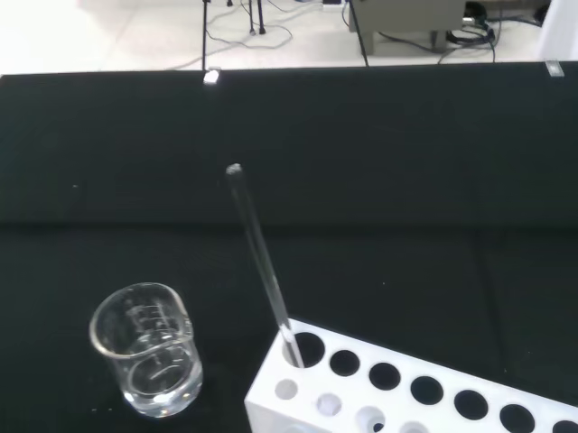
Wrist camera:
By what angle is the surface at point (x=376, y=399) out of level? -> roughly 2°
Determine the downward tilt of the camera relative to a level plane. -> roughly 45°
